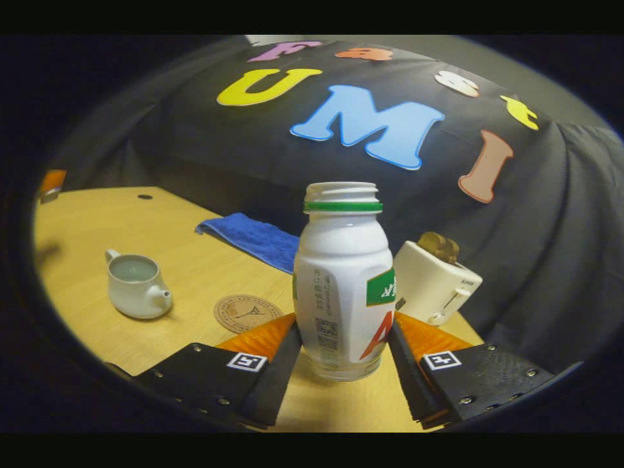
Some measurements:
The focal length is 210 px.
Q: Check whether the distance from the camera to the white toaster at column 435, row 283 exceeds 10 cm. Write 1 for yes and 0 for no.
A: 1
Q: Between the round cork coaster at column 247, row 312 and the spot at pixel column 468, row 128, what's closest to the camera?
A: The round cork coaster at column 247, row 312.
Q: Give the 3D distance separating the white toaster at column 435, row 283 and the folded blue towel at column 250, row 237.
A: 37.3 cm.
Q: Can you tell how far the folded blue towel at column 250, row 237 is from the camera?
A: 43.6 cm.
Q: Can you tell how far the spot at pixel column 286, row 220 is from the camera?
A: 57.0 cm.
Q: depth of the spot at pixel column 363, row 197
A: 8.7 cm.
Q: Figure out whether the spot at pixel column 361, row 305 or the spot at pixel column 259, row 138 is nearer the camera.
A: The spot at pixel column 361, row 305.
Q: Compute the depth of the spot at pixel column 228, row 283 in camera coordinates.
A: 27.9 cm.
